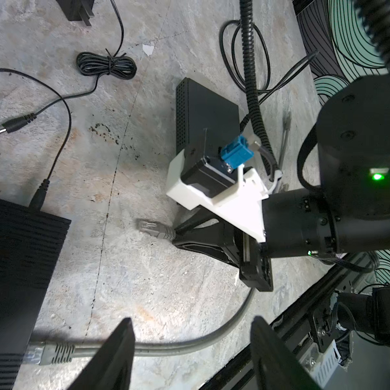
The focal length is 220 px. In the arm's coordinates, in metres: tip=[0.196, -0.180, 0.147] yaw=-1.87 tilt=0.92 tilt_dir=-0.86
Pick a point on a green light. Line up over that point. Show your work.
Green light: pixel (376, 176)
Where the gripper would land: (102, 294)
Error right in the image ≈ 0.080 m
Error up in the image ≈ 0.064 m
Image right, in the arm's axes = (cos(yaw), sin(yaw)) = (cos(-1.87), sin(-1.87)) = (-0.295, -0.956)
Image up, in the arm's axes = (-sin(yaw), cos(yaw)) = (0.956, -0.295)
Move = error right × image right + error up × image up = 0.080 × (-0.295, -0.956) + 0.064 × (0.956, -0.295) = (0.038, -0.095) m
Target = tip + move = (0.196, -0.180) + (0.038, -0.095) = (0.234, -0.275) m
Distance to move = √(0.038² + (-0.095)²) = 0.102 m
Lined up before the move (within 0.02 m)? 0.102 ≥ 0.02, so no
